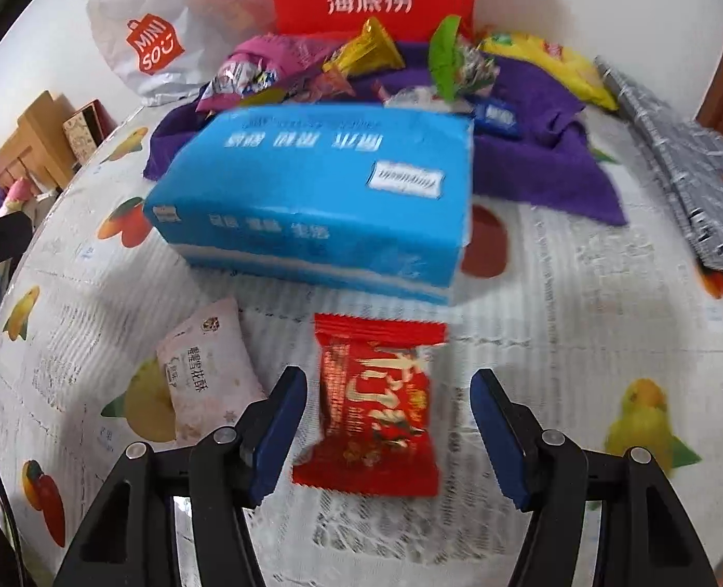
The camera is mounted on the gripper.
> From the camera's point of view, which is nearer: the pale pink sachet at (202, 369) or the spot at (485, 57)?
pale pink sachet at (202, 369)
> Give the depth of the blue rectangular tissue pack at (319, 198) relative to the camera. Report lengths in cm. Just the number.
11
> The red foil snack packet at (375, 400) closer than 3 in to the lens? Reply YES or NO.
NO
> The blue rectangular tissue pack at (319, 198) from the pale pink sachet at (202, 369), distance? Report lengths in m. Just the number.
0.09
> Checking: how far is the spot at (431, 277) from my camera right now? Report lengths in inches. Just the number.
5
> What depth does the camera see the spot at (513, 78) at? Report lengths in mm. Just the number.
244
